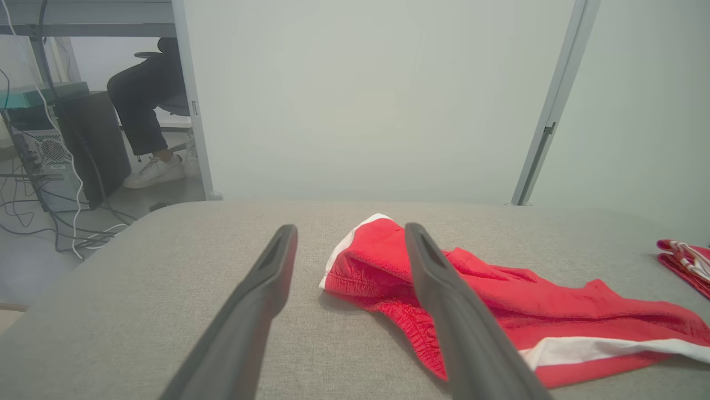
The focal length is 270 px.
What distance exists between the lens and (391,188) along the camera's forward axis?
847 millimetres

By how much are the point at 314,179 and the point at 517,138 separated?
24.32 inches

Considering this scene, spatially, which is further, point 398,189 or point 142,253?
point 398,189

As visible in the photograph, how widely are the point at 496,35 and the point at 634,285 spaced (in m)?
0.638

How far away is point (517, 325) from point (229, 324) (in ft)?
0.920

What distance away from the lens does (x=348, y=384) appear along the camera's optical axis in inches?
8.75

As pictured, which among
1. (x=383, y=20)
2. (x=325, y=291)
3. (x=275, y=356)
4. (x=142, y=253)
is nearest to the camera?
(x=275, y=356)

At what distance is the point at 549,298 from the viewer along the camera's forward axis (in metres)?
0.269

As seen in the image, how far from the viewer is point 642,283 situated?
34.5cm

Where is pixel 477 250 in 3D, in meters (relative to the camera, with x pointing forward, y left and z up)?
(0.385, -0.174, -0.051)

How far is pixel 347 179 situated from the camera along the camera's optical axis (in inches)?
32.41

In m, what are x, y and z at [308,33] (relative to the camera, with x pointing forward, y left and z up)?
(0.642, 0.110, 0.432)

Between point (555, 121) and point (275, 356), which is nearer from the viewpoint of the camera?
point (275, 356)

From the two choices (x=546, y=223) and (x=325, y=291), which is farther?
(x=546, y=223)

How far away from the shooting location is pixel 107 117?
1250 millimetres

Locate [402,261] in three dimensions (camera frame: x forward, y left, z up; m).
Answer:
(0.252, -0.044, -0.044)

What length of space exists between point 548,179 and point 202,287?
100.5cm

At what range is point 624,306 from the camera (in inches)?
10.65

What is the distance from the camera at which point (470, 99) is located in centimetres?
74.0

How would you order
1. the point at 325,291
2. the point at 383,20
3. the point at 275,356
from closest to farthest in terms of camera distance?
1. the point at 275,356
2. the point at 325,291
3. the point at 383,20

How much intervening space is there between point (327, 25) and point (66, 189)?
123.7 centimetres

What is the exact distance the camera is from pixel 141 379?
0.215 metres

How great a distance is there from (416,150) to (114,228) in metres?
1.201
